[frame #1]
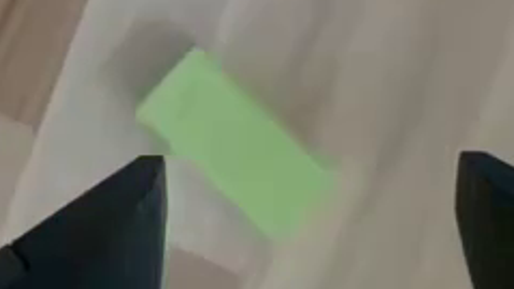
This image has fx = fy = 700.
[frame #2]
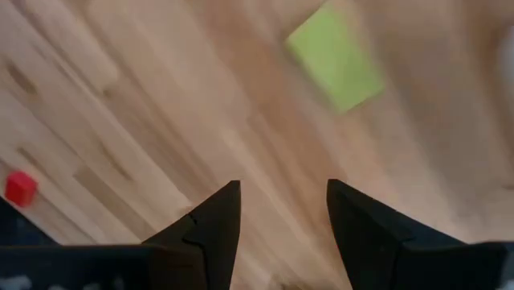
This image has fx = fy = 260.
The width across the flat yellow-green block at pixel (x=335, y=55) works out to 3.5 centimetres.
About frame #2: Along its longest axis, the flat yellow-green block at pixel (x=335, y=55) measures 6.5 centimetres.
